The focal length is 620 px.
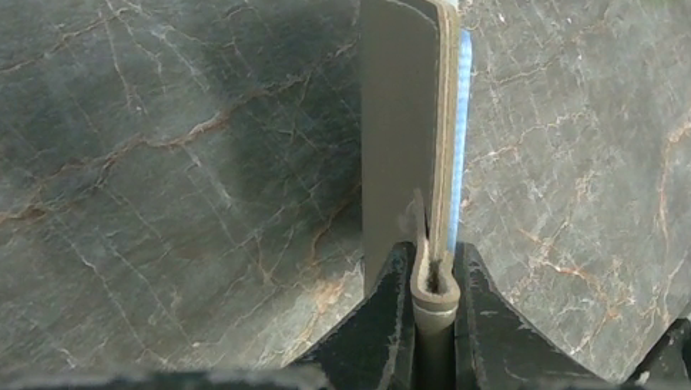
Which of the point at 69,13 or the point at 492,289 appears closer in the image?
the point at 492,289

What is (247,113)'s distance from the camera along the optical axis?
0.709ft

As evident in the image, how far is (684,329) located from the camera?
1.325ft

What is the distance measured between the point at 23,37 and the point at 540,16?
0.862 feet

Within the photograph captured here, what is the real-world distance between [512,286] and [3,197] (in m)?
0.211

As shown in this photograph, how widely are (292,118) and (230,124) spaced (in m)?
0.025

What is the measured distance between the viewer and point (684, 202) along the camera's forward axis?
17.21 inches

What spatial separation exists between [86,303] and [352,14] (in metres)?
0.145

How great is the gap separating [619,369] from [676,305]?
9.6 centimetres

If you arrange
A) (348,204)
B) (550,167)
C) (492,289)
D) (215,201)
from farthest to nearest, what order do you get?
(550,167) → (348,204) → (215,201) → (492,289)

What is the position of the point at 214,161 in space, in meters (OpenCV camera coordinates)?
(-0.041, -0.011, 0.207)

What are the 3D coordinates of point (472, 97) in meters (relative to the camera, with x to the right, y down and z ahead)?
(0.062, -0.047, 0.292)

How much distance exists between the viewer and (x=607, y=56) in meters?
0.388

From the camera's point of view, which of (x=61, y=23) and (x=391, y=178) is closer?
(x=391, y=178)

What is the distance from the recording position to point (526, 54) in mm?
327

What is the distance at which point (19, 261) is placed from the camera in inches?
6.75

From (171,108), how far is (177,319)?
64mm

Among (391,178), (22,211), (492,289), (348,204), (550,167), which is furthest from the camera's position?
(550,167)

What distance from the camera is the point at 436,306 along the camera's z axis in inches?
3.94

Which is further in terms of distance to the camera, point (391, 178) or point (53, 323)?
point (53, 323)

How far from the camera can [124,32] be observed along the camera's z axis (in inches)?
7.67

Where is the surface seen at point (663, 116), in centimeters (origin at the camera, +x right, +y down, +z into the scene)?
(23.9, -6.0, 43.2)

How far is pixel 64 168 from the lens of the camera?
0.180m
